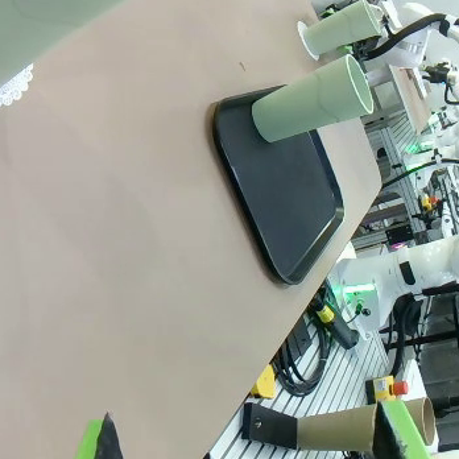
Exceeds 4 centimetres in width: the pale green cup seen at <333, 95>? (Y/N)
Y
